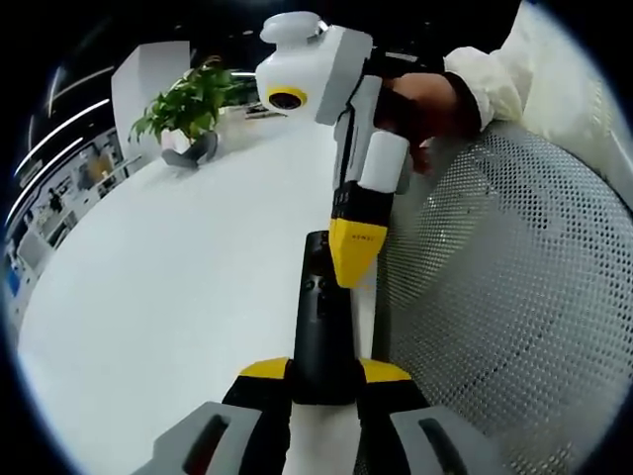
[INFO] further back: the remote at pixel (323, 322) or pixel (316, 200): pixel (316, 200)
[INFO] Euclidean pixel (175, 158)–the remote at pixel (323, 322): 53.4 centimeters
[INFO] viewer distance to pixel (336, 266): 12.7 centimeters
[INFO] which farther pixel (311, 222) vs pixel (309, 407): pixel (311, 222)
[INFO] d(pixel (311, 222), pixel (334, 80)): 16.1 centimeters
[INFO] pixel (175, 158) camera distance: 38.2 centimeters
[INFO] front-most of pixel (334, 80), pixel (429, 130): pixel (334, 80)
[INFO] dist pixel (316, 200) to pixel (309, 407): 23.7 centimeters
